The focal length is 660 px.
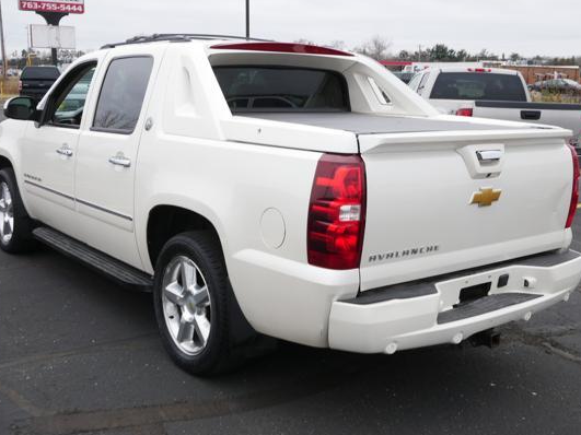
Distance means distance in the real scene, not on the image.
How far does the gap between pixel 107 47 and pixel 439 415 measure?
3440mm

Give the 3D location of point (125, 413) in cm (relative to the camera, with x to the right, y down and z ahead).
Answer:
(-84, 99, 336)

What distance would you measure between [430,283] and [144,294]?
278 centimetres

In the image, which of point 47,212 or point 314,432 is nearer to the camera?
point 314,432

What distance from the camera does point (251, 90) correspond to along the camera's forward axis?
175 inches

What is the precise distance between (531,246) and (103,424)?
7.87 ft

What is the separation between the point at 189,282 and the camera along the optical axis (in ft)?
12.2

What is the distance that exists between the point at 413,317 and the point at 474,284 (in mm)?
514

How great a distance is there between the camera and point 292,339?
306 cm

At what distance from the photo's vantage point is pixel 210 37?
442 centimetres

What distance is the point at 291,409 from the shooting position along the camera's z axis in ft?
11.2

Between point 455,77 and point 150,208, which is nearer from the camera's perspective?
point 150,208

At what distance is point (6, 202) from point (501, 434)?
4903 mm

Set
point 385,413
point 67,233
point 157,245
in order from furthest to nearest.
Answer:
1. point 67,233
2. point 157,245
3. point 385,413

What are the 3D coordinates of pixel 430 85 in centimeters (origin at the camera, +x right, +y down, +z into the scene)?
(229, -215, 1075)

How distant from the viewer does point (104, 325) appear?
4558 millimetres

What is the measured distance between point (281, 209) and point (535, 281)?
1.48 meters

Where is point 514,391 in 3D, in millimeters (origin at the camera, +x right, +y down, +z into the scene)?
(1251, 973, 3672)

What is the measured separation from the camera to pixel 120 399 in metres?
3.50

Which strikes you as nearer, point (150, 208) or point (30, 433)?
point (30, 433)

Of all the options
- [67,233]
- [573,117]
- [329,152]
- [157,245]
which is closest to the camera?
[329,152]

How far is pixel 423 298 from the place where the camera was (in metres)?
2.93

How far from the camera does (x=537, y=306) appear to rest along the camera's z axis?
3425 millimetres
